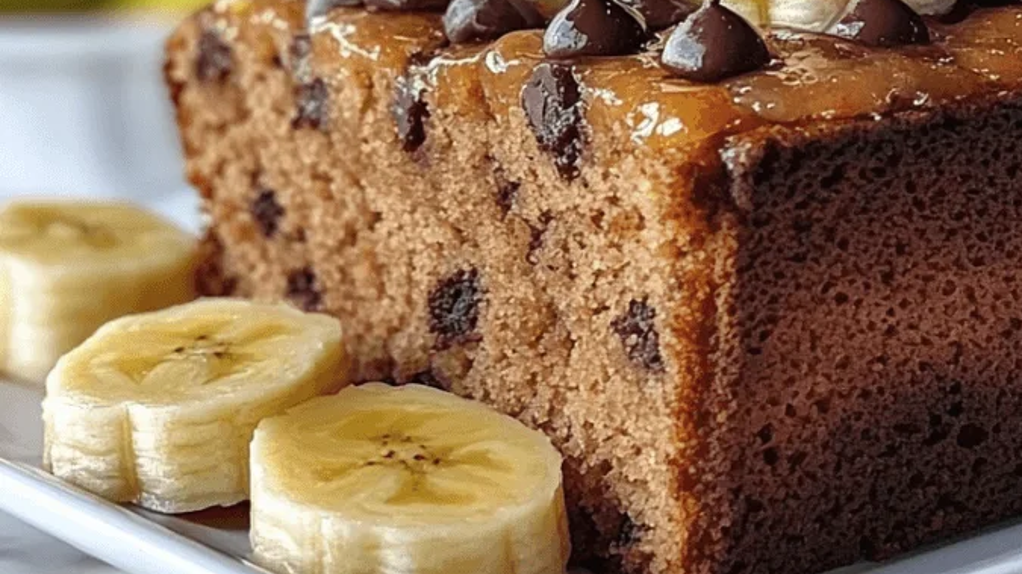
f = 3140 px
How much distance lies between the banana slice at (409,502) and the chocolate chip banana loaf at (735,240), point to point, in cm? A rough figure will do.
Looks like 4 centimeters.

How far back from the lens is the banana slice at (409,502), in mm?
Looks like 312 millimeters.

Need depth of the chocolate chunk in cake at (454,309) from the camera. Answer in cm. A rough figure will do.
Roughly 35 centimeters from the viewpoint.

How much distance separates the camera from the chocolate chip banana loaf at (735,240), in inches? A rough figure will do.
12 inches from the camera.

